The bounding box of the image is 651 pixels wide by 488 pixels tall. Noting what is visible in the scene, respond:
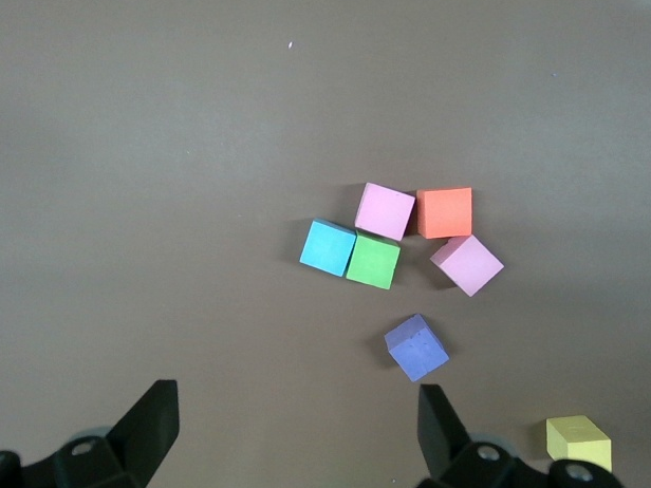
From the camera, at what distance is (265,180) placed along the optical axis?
23.36 inches

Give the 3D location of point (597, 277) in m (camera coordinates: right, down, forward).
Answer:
(0.399, 0.049, 0.596)

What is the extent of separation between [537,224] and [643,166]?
161mm

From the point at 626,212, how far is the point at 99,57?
0.78 metres

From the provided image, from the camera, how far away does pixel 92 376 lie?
2.137 ft

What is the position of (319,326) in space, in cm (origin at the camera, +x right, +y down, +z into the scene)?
(-0.9, 12.7, 62.4)

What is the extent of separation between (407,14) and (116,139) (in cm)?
44.3

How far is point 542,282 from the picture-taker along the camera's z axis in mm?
601

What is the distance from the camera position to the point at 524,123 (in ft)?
1.86

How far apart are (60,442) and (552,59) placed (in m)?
0.95

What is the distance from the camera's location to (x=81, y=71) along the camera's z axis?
1.897 ft

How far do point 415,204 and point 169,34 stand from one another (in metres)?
0.42

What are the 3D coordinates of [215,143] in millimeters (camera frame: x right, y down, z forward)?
(-158, -144, 587)

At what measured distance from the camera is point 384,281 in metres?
0.55

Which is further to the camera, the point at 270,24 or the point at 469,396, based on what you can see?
the point at 469,396

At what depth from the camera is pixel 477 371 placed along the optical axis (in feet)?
2.05

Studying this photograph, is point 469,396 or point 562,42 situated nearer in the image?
point 562,42

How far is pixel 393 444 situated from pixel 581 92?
0.59 meters

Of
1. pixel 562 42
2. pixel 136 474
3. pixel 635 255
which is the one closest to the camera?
pixel 136 474

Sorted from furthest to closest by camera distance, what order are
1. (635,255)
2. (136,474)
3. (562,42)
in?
(635,255) → (562,42) → (136,474)

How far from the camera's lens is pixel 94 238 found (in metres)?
0.61

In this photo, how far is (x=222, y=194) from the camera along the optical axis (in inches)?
23.57
